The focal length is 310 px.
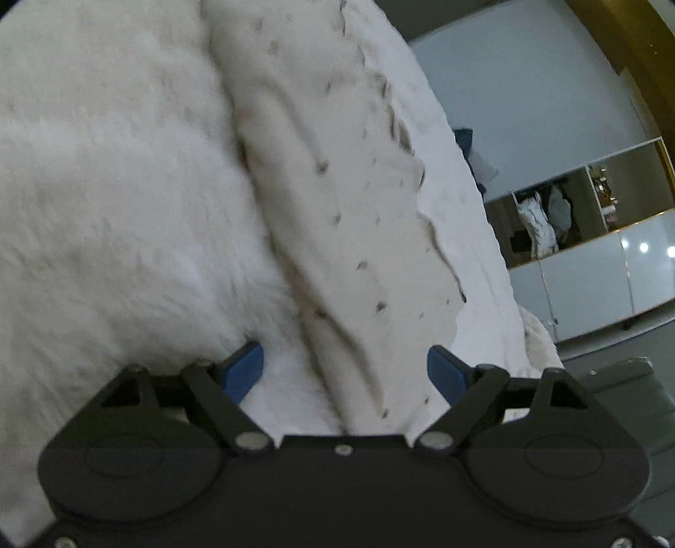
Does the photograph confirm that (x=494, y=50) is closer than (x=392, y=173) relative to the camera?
No

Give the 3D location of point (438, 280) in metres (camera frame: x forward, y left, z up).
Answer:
(0.346, -0.102, 0.000)

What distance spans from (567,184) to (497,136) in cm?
61.6

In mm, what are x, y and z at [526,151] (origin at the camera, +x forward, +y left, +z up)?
(1856, -1280, 926)

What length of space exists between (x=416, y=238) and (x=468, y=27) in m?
2.85

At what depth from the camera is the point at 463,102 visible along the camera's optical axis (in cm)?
203.7

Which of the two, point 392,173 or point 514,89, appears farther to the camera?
point 514,89

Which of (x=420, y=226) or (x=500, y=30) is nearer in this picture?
(x=420, y=226)

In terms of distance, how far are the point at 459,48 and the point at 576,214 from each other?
1648mm

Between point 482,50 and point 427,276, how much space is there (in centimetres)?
267.6

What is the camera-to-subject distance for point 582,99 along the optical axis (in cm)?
159.1

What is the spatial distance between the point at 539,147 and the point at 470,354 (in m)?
2.15

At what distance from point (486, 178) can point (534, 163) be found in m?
0.40

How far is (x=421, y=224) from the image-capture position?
0.35 m

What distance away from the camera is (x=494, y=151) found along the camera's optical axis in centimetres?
196.5

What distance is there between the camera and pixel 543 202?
1769 millimetres

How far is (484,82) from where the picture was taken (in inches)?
76.41

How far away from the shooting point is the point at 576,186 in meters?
1.68

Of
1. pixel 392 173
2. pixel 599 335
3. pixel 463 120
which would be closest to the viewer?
pixel 392 173

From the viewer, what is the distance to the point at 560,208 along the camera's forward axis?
167.3 cm

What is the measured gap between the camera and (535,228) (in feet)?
5.51

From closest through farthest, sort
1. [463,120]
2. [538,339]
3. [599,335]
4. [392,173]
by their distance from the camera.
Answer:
1. [392,173]
2. [538,339]
3. [599,335]
4. [463,120]

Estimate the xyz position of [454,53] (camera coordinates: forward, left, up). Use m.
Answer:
(2.012, -0.895, 1.904)
